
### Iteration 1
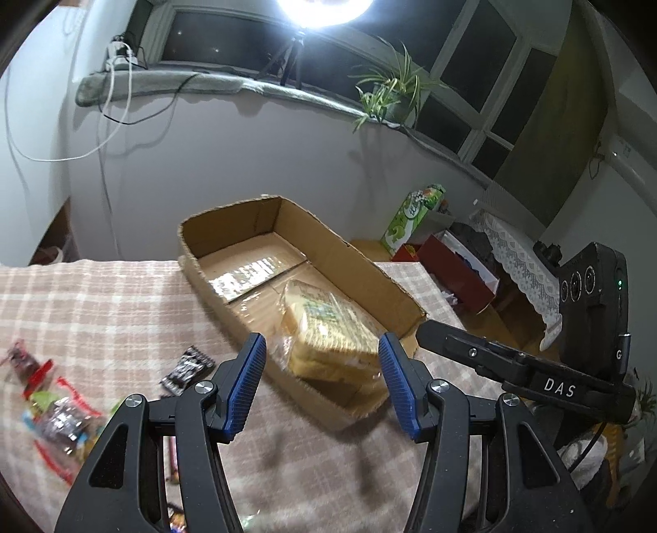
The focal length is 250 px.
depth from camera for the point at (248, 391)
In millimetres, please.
85
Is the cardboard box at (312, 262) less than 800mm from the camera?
Yes
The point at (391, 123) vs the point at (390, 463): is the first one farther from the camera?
Yes

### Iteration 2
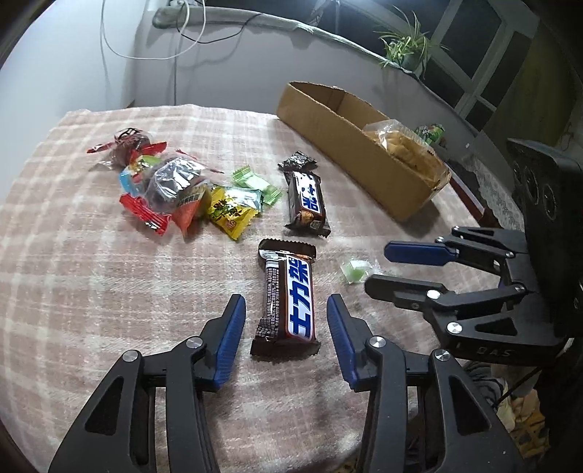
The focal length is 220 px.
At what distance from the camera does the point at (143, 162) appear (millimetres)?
150
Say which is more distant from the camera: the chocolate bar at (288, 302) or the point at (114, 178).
point at (114, 178)
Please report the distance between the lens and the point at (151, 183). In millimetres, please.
134
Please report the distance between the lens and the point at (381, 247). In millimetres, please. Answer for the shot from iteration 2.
204
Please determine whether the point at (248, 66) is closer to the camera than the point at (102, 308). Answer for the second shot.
No

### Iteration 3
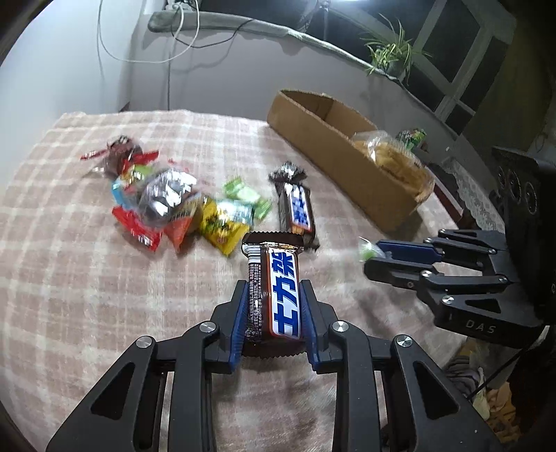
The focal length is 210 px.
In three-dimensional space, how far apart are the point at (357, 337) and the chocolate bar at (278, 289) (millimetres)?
45
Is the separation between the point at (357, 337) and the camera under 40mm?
No
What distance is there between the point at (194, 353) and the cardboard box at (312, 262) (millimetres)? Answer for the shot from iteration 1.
200
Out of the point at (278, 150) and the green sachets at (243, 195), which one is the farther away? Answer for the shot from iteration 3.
point at (278, 150)
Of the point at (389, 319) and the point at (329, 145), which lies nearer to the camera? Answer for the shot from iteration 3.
point at (389, 319)
